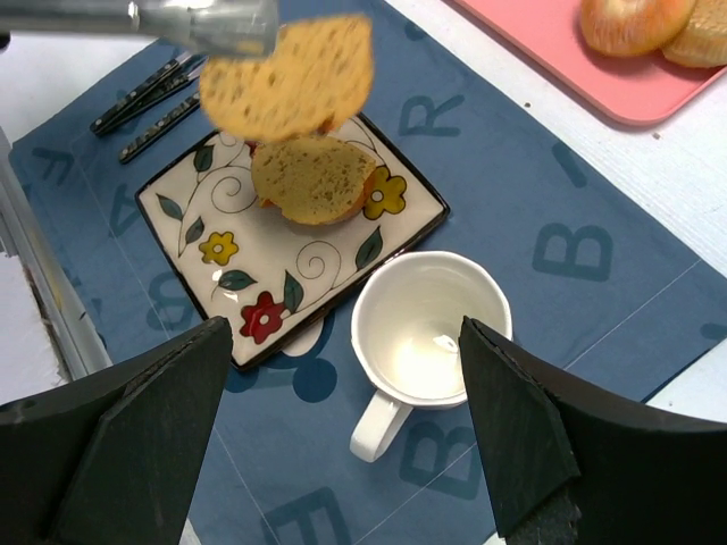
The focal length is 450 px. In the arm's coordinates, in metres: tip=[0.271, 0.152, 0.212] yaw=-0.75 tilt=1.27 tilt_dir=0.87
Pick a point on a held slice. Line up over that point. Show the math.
Held slice: pixel (289, 77)
Going straight down, the gripper lands at: (377, 373)
Offset right in the image ≈ -0.050 m
Offset up in the image ≈ 0.177 m
Image right, in the arm's axes = (cos(yaw), sin(yaw)) = (cos(-0.75), sin(-0.75)) = (0.732, -0.682)
Image up, in the arm's axes = (-sin(yaw), cos(yaw)) = (0.682, 0.732)
Move = offset right * image right + offset up * image up = -0.050 * (0.732, -0.682) + 0.177 * (0.682, 0.732) = (0.084, 0.164) m
Goal = tip + move = (0.271, 0.152) + (0.084, 0.164) = (0.355, 0.316) m
Length of the move = sqrt(0.084^2 + 0.164^2) = 0.184 m
Lined up before the move (within 0.02 m)? 0.184 >= 0.02, so no
